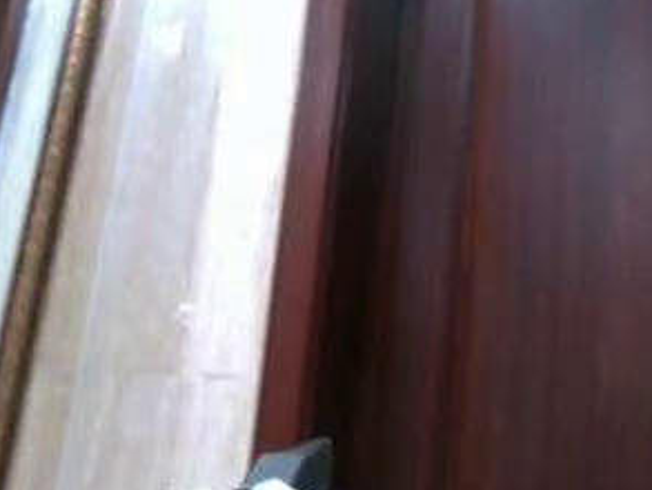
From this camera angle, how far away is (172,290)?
3.666 feet

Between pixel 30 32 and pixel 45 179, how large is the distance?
465 millimetres

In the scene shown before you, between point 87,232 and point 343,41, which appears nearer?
point 343,41

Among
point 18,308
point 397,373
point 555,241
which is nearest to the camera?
point 555,241

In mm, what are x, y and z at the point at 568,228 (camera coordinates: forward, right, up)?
(857, 299, 16)

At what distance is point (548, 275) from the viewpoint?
859 mm

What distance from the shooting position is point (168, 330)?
110.0 cm

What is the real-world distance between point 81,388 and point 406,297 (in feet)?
1.711

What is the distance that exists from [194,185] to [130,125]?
0.195 meters

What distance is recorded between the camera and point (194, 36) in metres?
1.227

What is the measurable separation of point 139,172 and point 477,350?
2.007ft

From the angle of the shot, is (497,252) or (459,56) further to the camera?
(459,56)

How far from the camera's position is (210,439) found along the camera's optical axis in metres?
1.001

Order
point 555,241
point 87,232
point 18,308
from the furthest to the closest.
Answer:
point 87,232 > point 18,308 > point 555,241

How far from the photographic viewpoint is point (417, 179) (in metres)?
1.012

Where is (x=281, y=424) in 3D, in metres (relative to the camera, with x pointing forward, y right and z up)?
(0.912, -0.049, -0.162)

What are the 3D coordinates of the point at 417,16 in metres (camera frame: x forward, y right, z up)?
(1.079, 0.139, 0.258)

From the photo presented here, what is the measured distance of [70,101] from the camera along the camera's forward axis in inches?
45.46

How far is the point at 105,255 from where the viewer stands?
1.227 m

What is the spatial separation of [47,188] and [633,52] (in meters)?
0.823

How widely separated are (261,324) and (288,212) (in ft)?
0.385

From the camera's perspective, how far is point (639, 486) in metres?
0.738

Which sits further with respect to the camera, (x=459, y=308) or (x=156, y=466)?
(x=156, y=466)
